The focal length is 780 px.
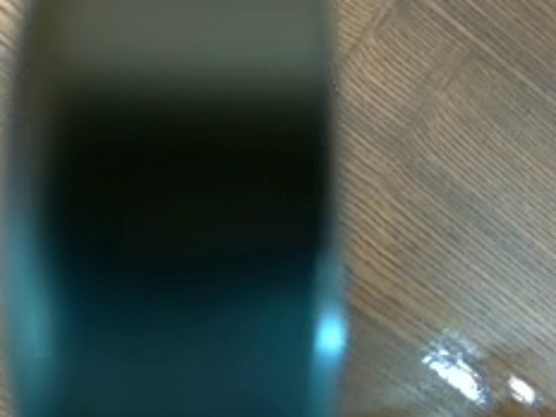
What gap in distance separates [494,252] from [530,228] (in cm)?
1.8

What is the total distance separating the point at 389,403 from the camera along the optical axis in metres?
0.323

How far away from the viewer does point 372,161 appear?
0.295 metres

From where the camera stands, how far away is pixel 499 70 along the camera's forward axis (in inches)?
12.02

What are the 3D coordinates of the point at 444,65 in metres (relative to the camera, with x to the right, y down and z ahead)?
(0.061, -0.053, 0.297)

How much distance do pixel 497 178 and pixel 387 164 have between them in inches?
1.92

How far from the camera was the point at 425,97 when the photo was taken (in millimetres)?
297

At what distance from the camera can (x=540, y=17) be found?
30.6 centimetres

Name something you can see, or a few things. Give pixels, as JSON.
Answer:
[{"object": "phone", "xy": [173, 176]}]

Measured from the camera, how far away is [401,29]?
0.287 meters

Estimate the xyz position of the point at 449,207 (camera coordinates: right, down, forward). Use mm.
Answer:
(65, -1, 311)

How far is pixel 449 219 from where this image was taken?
1.026ft

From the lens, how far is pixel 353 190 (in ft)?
0.967
